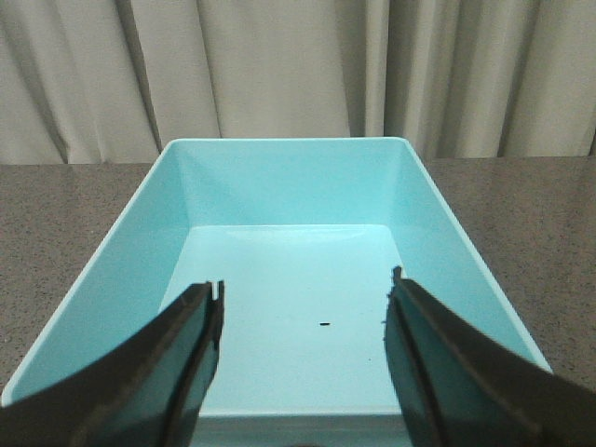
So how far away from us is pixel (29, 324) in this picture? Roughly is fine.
38 centimetres
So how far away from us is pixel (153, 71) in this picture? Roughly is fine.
59 centimetres
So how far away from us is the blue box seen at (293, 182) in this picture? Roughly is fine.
48 centimetres
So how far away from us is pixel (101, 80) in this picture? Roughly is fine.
59 centimetres
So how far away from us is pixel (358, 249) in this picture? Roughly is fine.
46 centimetres
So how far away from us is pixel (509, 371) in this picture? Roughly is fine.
7 centimetres
